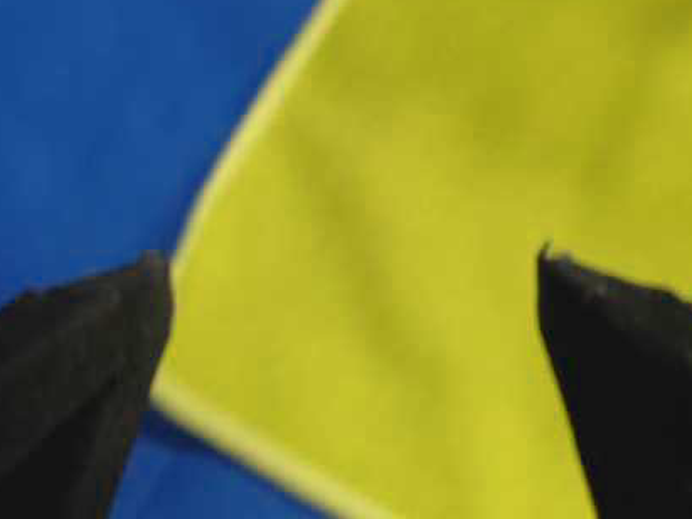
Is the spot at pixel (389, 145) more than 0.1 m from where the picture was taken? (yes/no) yes
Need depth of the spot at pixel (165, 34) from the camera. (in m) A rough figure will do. The spot at pixel (165, 34) sits about 0.32 m away.
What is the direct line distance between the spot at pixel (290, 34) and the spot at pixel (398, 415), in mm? About 126 mm.
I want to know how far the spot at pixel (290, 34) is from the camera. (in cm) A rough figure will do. That's 33 cm.
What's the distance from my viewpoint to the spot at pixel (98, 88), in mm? About 312 mm.
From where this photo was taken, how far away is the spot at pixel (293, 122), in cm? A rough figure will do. The spot at pixel (293, 122) sits about 31 cm away.
